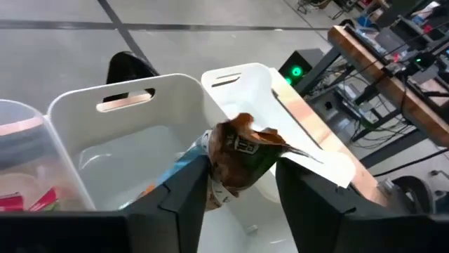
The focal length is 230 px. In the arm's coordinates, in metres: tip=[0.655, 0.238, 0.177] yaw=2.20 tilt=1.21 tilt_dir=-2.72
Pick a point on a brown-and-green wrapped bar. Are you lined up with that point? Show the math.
Brown-and-green wrapped bar: pixel (241, 154)
Going straight down, the gripper lands at: (247, 168)
Error right in the picture ≈ -0.011 m
Error up in the picture ≈ -0.007 m (measured in the arm's xy plane; from this camera angle, the point appears above the landing spot)
Picture right, in the arm's axes = (cos(yaw), sin(yaw)) = (cos(2.20), sin(2.20)) = (-0.589, 0.808)
Picture up, in the arm's axes = (-sin(yaw), cos(yaw)) = (-0.808, -0.589)
Move = error right × picture right + error up × picture up = -0.011 × (-0.589, 0.808) + (-0.007) × (-0.808, -0.589) = (0.012, -0.005) m
Target = tip + move = (0.655, 0.238) + (0.012, -0.005) = (0.667, 0.233) m
Length of the move = √(0.012² + (-0.005)²) = 0.013 m
Lined up (within 0.02 m)? 0.013 < 0.02, so yes
